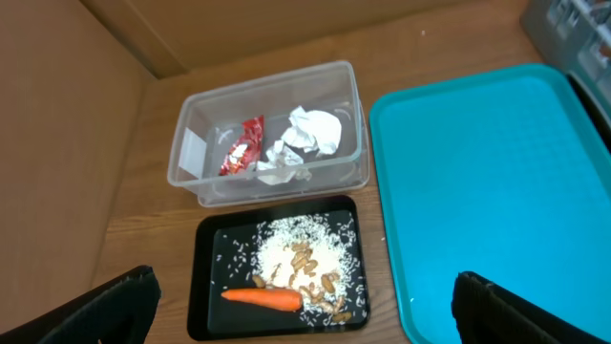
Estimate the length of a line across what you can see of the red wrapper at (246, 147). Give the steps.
True size ~ 5.5 cm
Edge pixels: (235, 142), (260, 155)
Size in pixels = sqrt((260 - 235)**2 + (155 - 142)**2) = 28 px
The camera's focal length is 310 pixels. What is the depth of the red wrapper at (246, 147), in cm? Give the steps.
Depth = focal length * true size / size in pixels = 310 * 5.5 / 28 = 60.9 cm
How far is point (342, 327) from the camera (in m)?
0.42
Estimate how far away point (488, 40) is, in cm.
56.1
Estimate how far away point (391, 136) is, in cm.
53.2
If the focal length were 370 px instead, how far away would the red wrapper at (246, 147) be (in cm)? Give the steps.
Depth = focal length * true size / size in pixels = 370 * 5.5 / 28 = 72.7 cm
